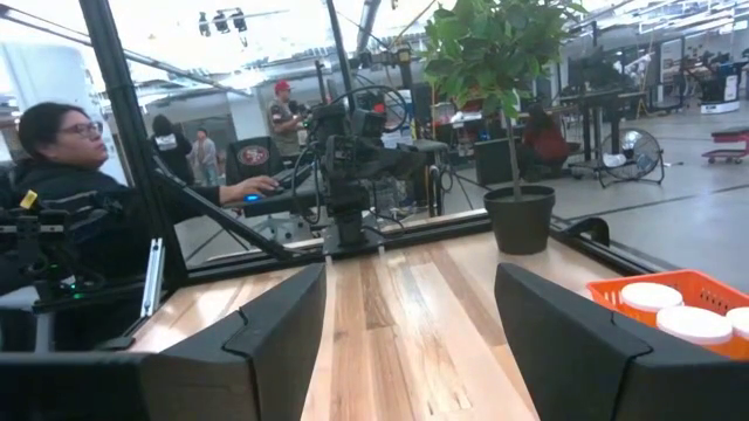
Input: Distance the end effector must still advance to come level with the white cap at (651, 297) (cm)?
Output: 19.7 cm
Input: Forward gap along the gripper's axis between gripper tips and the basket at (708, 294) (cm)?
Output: 22.9 cm
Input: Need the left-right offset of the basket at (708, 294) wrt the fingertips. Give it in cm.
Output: right 32.1 cm
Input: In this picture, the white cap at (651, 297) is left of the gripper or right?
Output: right
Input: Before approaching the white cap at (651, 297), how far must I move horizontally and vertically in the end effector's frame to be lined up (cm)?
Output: right 23.8 cm; down 13.6 cm
